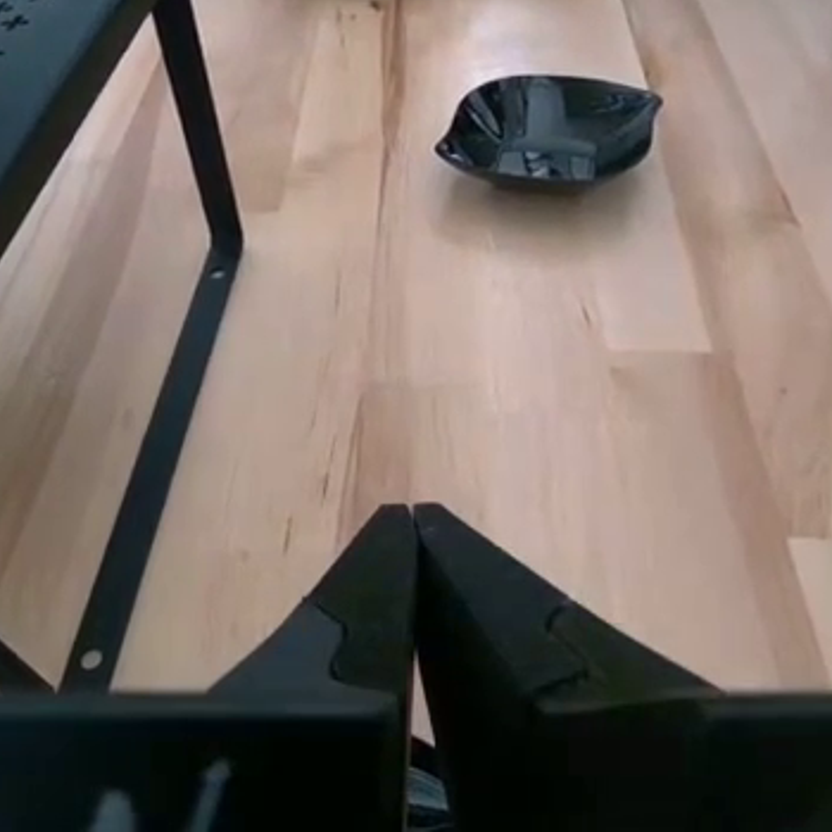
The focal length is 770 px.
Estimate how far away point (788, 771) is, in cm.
3.5
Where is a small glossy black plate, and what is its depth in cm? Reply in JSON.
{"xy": [547, 131], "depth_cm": 36.1}
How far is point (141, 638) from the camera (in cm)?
24.0
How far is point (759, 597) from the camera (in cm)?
23.4
